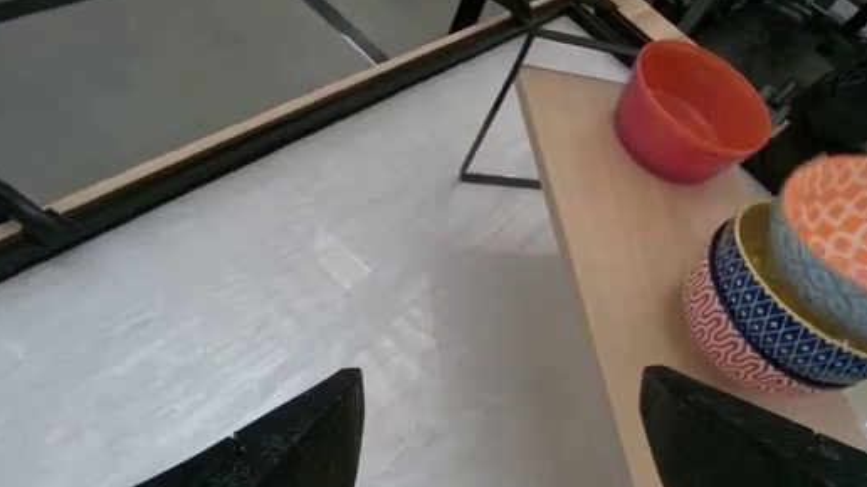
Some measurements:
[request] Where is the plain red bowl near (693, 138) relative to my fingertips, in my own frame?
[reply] 15.6 centimetres right, 3.1 centimetres up, 29.8 centimetres forward
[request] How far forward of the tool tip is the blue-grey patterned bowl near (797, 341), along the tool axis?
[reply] About 16.0 centimetres
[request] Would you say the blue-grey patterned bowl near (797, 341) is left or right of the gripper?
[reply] Right
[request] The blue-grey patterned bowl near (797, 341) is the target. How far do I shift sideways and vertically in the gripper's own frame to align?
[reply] 16.7 centimetres right, 6.2 centimetres down
